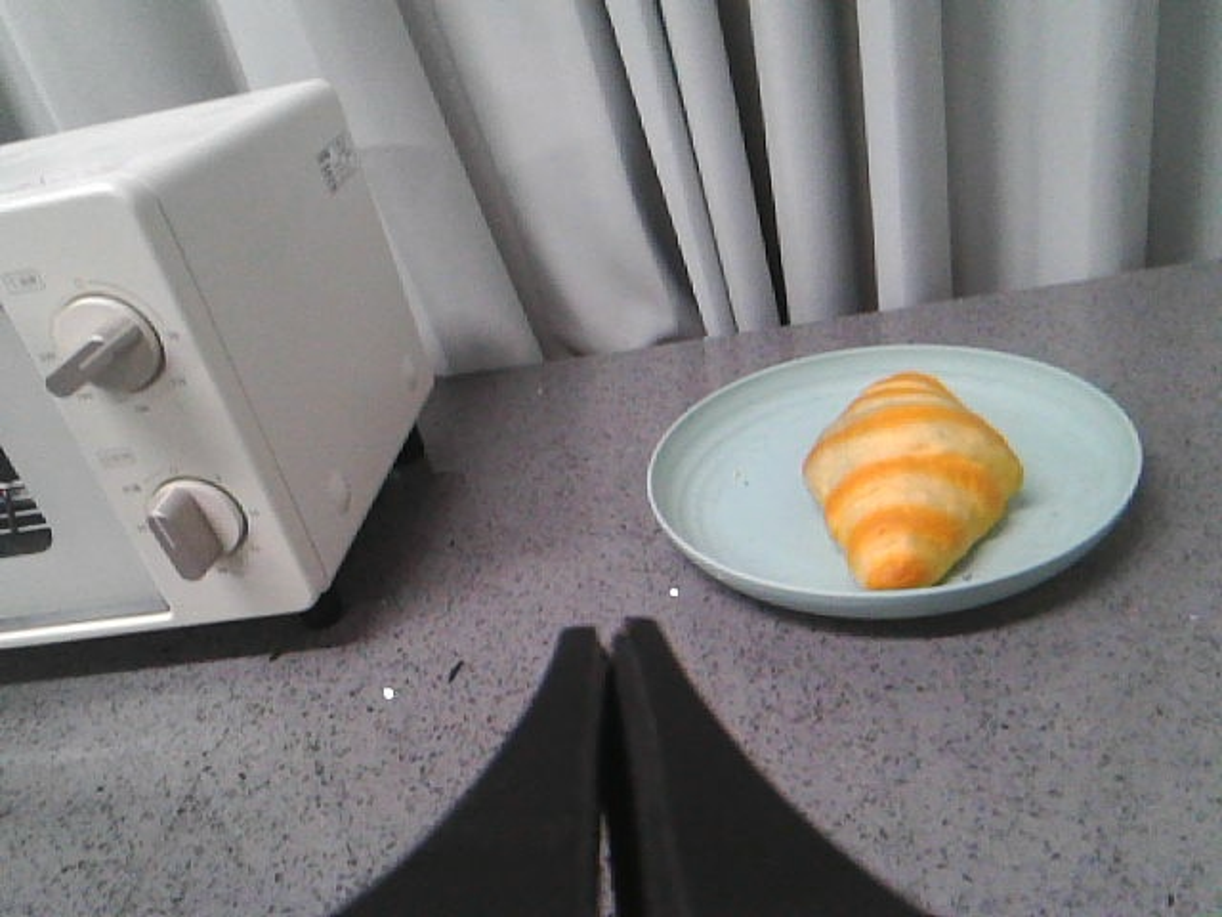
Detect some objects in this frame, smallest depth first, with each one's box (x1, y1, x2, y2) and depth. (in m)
white toaster oven: [0, 82, 433, 648], 0.340 m
toy croissant: [802, 373, 1023, 590], 0.357 m
light blue plate: [647, 346, 1142, 619], 0.456 m

